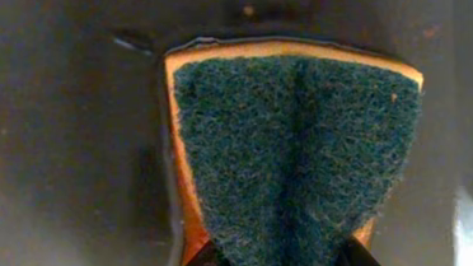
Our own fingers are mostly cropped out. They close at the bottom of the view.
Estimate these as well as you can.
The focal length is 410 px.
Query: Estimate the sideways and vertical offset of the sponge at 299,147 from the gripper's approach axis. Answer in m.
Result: Right: 0.004 m; up: 0.025 m.
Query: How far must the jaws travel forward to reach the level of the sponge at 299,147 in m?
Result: ~0.007 m.
